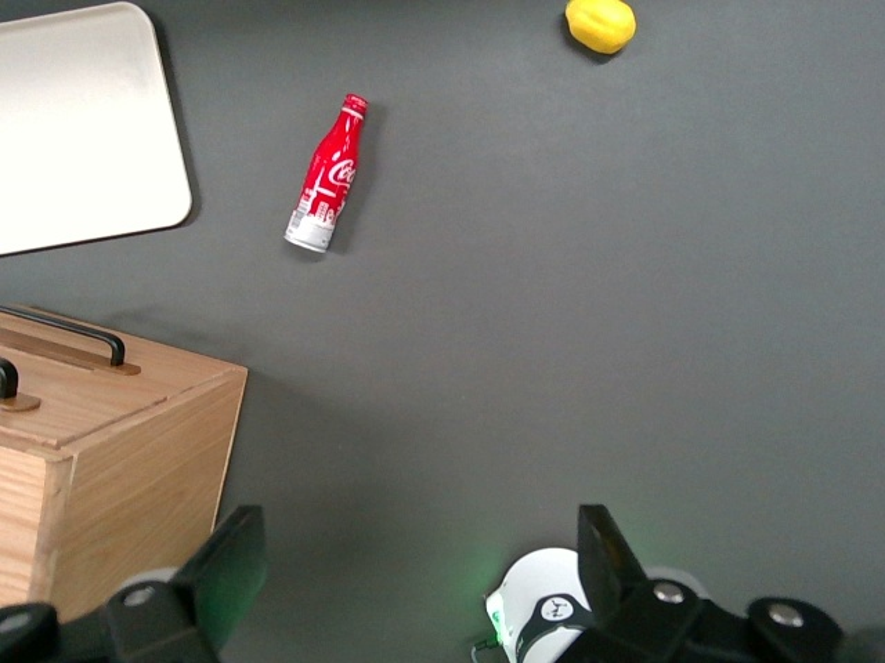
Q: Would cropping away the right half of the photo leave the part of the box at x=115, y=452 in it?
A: yes
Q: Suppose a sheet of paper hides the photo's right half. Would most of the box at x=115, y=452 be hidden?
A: no
